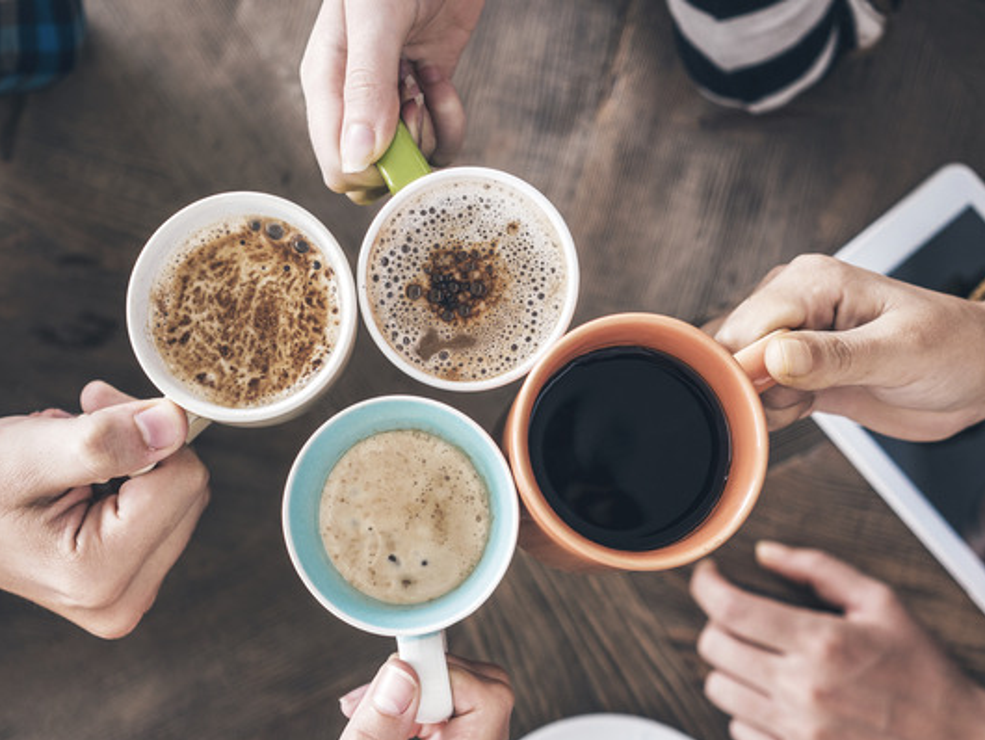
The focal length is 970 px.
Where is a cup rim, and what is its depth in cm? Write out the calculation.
Pixel: (723, 391)
Edges: (523, 385), (762, 486)
Apparent size = sqrt((762 - 523)^2 + (486 - 385)^2) = 259 px
Actual size ≈ 8.7 cm
Distance from the camera = focal length * actual size / apparent size = 970 * 8.7 / 259 = 32.6 cm
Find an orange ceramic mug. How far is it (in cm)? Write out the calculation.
Pixel: (636, 343)
Edges: (519, 536), (766, 339)
Apparent size = sqrt((766 - 519)^2 + (536 - 339)^2) = 316 px
Actual size ≈ 10.8 cm
Distance from the camera = focal length * actual size / apparent size = 970 * 10.8 / 316 = 33.2 cm
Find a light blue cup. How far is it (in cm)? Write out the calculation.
Pixel: (378, 612)
Edges: (370, 400), (441, 720)
Apparent size = sqrt((441 - 370)^2 + (720 - 400)^2) = 328 px
Actual size ≈ 11.9 cm
Distance from the camera = focal length * actual size / apparent size = 970 * 11.9 / 328 = 35.2 cm
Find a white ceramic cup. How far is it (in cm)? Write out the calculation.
Pixel: (188, 235)
Edges: (216, 196), (257, 426)
Apparent size = sqrt((257 - 216)^2 + (426 - 196)^2) = 234 px
Actual size ≈ 8.6 cm
Distance from the camera = focal length * actual size / apparent size = 970 * 8.6 / 234 = 35.6 cm
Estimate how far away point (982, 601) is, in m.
0.46
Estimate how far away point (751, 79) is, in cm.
45.2
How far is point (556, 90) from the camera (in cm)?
46.8
